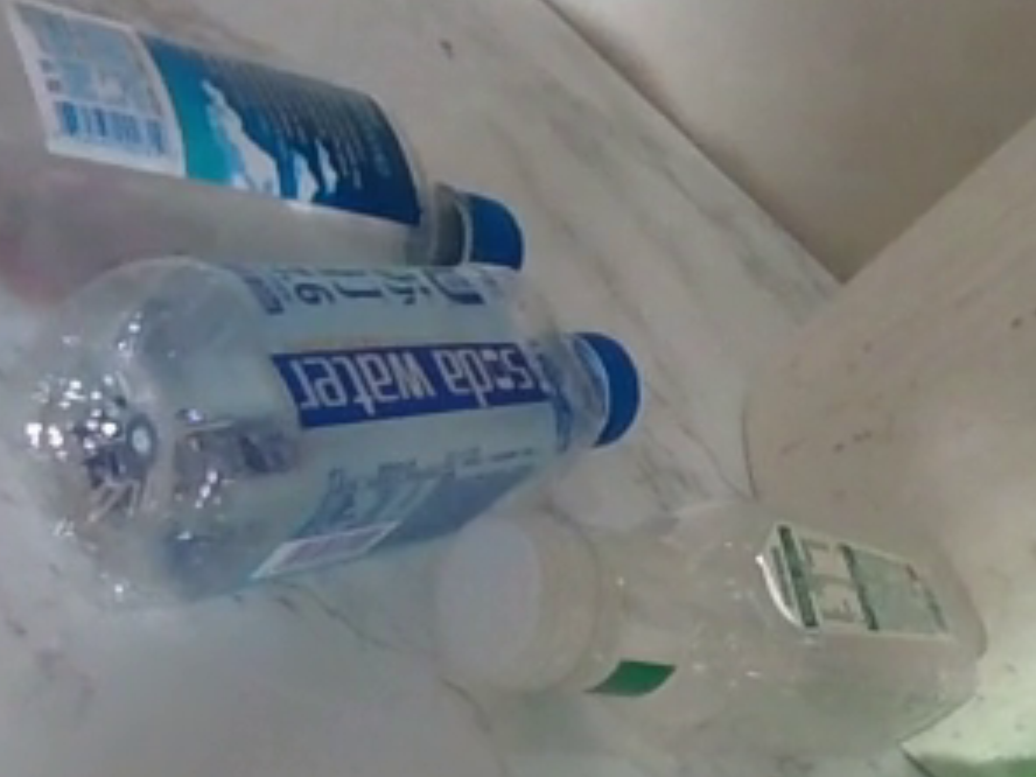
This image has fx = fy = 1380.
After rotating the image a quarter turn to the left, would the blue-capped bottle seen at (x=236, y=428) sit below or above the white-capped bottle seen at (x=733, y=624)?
below

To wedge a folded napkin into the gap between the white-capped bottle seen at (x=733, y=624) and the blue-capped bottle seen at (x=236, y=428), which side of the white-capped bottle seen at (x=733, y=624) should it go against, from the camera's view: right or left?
left

